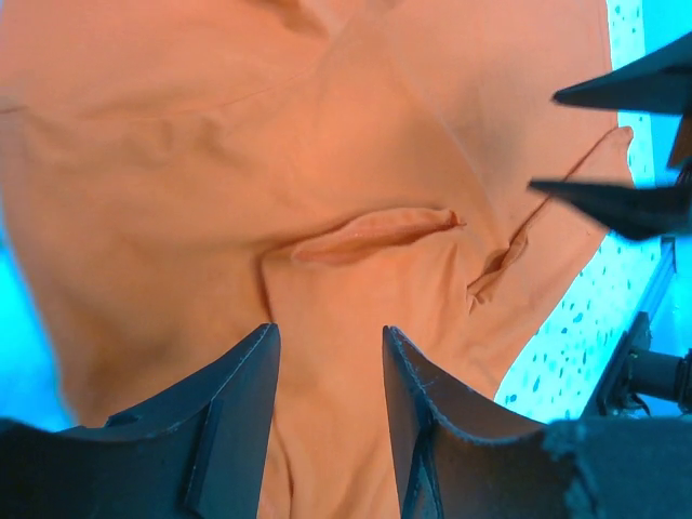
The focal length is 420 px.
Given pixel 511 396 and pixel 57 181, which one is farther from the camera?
pixel 511 396

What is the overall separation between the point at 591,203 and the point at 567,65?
0.795 feet

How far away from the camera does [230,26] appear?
19.7cm

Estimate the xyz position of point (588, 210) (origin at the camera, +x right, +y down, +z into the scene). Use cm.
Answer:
(15.3, -3.4, 27.2)

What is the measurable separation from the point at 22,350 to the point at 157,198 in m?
0.076

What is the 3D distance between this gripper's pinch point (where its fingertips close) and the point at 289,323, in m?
0.085

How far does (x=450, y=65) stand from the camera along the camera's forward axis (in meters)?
0.305

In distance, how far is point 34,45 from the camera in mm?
150

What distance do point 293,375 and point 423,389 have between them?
15.5cm

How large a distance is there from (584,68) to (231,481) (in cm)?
53.0

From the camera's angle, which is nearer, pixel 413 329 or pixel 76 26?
pixel 76 26

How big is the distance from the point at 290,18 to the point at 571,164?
1.168ft

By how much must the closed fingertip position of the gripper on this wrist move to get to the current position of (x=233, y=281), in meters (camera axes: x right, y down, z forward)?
(-0.050, -0.015, 0.056)

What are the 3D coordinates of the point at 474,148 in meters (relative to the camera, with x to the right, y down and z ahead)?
(0.095, -0.090, 0.331)

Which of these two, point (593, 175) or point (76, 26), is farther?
point (593, 175)

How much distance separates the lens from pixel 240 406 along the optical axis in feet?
0.295

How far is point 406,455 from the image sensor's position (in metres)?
0.083

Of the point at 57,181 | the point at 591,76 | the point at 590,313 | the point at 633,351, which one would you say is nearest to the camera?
the point at 57,181

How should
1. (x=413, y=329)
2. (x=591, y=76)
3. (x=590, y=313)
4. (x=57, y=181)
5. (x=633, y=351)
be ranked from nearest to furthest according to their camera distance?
1. (x=57, y=181)
2. (x=413, y=329)
3. (x=591, y=76)
4. (x=590, y=313)
5. (x=633, y=351)

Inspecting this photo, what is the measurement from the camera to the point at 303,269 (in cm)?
23.2

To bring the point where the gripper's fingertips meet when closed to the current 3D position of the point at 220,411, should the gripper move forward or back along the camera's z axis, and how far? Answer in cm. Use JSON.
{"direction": "back", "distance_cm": 7.2}

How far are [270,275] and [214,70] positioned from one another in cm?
10.1

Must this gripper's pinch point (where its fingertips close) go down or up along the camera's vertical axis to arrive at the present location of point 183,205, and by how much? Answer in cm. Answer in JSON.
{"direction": "up", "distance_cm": 5.0}

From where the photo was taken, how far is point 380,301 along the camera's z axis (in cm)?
27.3

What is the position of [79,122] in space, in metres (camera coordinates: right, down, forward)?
(-0.105, -0.054, 0.160)

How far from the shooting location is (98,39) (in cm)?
16.2

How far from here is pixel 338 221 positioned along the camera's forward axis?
246mm
